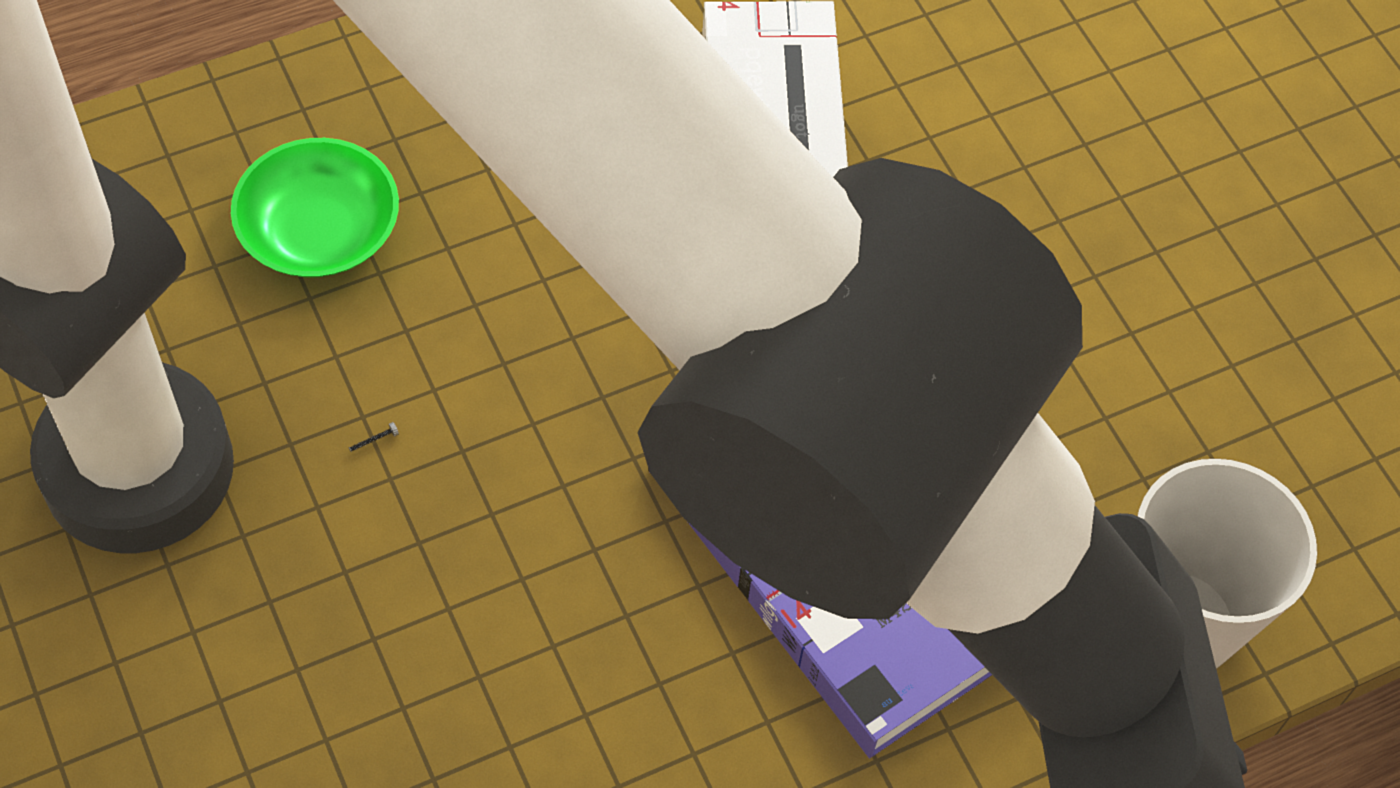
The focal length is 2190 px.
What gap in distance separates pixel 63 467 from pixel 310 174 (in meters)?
0.222

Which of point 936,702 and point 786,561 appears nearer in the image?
point 786,561

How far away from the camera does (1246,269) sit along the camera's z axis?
1.199 m

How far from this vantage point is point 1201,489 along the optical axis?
1.043 metres

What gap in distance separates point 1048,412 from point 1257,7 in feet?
1.020

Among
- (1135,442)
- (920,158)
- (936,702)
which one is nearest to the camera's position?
(936,702)

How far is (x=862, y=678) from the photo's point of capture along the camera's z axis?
1047 millimetres

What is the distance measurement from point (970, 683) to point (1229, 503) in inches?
5.99

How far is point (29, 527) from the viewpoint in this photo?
109.4cm

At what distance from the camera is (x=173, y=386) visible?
1.097 meters

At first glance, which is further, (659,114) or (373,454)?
(373,454)

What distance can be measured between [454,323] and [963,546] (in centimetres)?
68.2

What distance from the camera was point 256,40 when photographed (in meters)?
2.231

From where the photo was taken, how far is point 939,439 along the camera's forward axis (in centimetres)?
47.4

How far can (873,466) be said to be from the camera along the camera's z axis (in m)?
0.464

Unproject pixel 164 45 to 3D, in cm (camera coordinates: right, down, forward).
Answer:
(-54.3, -35.4, 222.4)

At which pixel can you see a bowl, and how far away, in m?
[314, 207], 1.189 m

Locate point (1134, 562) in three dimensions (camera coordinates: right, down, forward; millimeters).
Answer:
(113, 44, 571)
